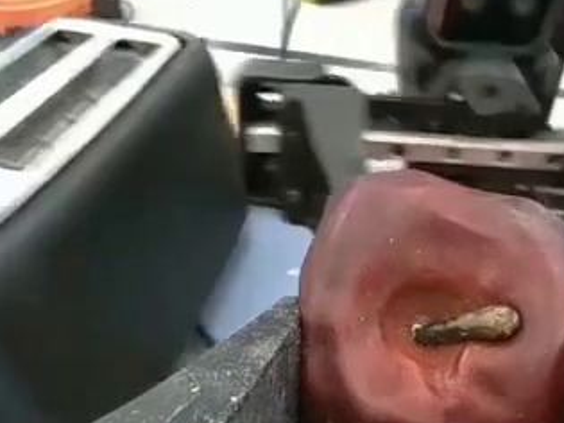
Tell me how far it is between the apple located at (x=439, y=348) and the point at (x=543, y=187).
about 13.4 cm
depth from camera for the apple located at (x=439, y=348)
about 8.7 cm
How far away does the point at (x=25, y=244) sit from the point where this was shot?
about 26.0 cm
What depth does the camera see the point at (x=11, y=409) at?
about 32.2 cm
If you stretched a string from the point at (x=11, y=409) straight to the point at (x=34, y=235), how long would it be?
about 11.4 cm
